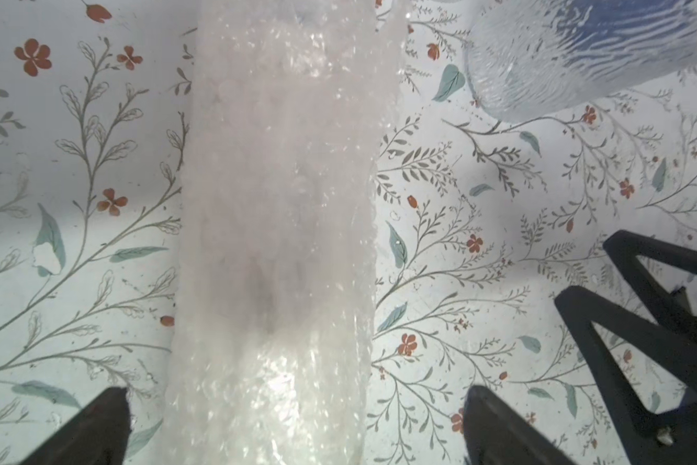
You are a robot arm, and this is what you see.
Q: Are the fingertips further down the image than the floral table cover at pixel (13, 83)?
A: Yes.
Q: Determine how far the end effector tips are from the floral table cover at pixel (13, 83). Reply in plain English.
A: From the fingertips, the distance to the floral table cover at pixel (13, 83) comes to 202 millimetres.
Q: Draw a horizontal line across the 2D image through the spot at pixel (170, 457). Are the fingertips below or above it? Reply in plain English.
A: In the 2D image, the fingertips are above the spot at pixel (170, 457).
